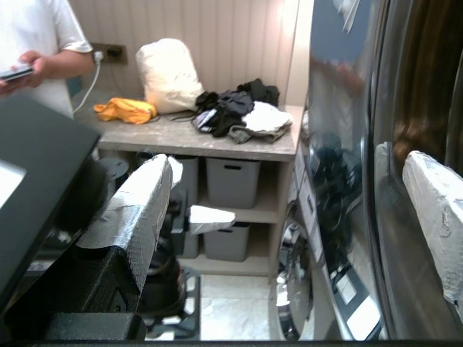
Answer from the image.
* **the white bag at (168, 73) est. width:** 240 mm.
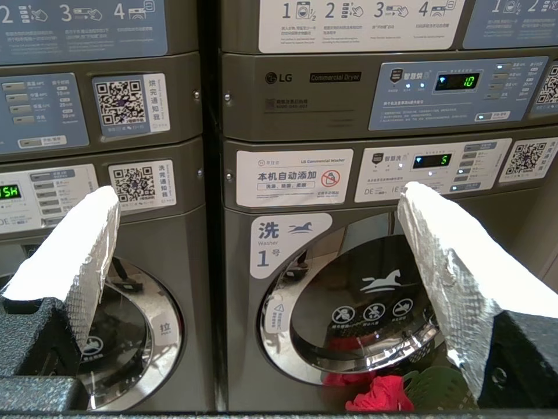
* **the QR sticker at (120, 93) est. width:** 64 mm.
